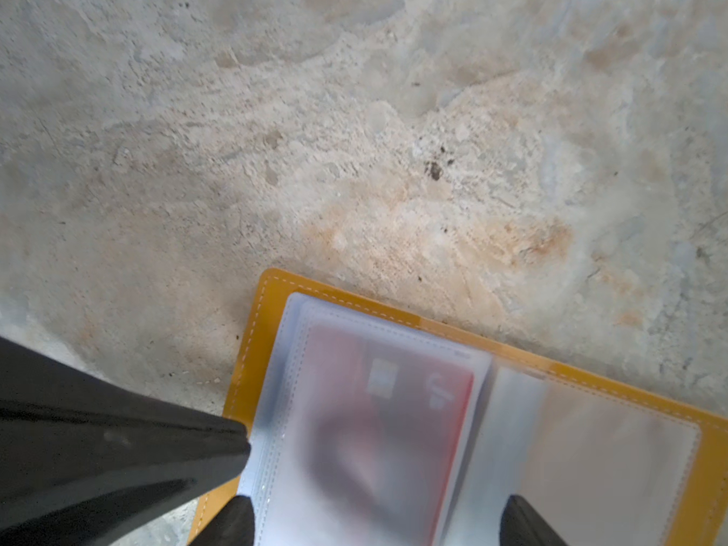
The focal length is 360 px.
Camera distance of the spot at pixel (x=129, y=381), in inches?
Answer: About 5.6in from the camera.
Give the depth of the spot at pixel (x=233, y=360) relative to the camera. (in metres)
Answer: The spot at pixel (x=233, y=360) sits about 0.136m away.
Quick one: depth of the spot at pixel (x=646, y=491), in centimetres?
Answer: It's 10.8cm away.
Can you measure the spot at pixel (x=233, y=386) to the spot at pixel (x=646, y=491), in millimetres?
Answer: The distance is about 144mm.
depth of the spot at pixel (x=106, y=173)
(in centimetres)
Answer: Around 15.2cm.
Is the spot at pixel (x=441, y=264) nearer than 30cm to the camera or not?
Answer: yes
